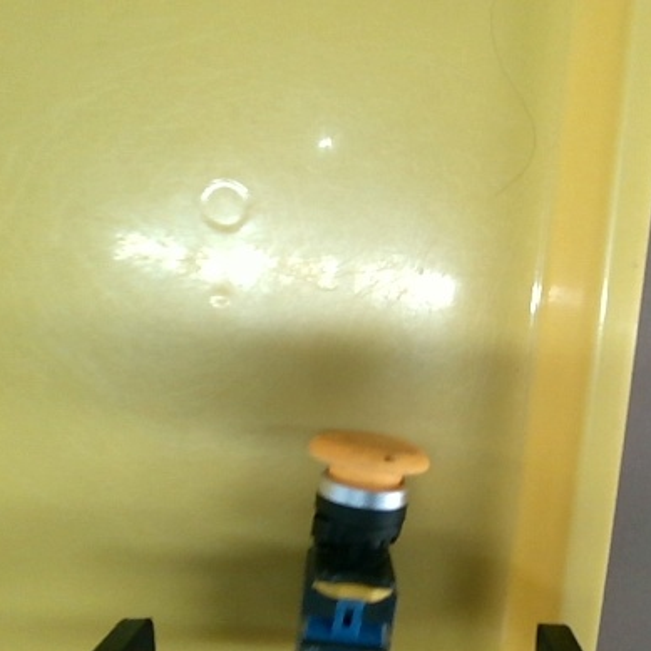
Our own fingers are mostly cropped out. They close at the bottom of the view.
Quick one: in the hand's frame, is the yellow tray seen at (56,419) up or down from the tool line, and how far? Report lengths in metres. 0.049 metres up
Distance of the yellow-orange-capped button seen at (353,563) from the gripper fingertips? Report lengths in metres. 0.035 metres
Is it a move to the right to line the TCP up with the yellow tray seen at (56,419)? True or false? false
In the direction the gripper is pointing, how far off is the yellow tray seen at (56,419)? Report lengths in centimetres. 5.7 centimetres
